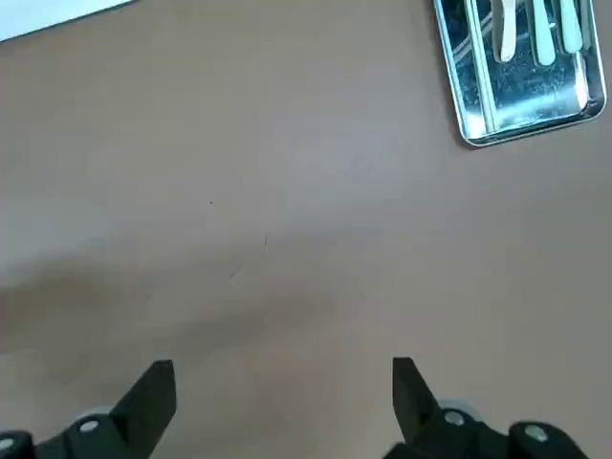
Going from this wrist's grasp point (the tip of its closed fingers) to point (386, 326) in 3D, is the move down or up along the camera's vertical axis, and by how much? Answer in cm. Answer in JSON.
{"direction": "down", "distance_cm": 8.6}

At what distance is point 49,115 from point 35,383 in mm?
405

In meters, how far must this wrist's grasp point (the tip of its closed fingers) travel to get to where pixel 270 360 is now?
0.424

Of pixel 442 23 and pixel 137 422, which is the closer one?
pixel 137 422

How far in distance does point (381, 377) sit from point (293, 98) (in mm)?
425

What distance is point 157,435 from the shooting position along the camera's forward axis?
123 mm

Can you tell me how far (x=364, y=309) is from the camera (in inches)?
21.37

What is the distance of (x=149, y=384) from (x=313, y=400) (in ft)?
1.597

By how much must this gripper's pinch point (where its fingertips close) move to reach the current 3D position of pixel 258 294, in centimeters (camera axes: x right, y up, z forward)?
(-6.3, -3.8, 38.8)

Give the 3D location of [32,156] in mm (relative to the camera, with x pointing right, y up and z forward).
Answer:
(-397, 108, 530)

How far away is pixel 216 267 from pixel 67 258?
22.3 centimetres

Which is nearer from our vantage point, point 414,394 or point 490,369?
point 414,394

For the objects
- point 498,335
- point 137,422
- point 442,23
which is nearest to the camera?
point 137,422

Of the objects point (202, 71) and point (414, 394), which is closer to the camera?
point (414, 394)

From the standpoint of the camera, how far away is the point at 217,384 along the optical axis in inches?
21.99

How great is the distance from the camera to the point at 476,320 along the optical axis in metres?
0.541

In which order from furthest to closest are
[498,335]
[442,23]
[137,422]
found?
[498,335]
[442,23]
[137,422]

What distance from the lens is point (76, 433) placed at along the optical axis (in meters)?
0.093

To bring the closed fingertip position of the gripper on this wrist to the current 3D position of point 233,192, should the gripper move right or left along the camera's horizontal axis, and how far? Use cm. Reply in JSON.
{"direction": "left", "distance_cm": 9.7}

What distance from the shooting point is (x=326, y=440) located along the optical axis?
1.847ft

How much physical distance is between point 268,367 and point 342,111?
0.390m

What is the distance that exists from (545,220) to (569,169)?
0.077m

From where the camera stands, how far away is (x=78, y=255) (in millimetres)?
544

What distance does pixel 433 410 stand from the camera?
4.10 inches

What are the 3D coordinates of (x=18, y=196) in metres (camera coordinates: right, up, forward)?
(-0.421, 0.051, 0.536)

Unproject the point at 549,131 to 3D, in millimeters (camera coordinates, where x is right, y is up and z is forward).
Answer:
(337, 139, 511)

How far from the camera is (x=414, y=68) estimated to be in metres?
0.508
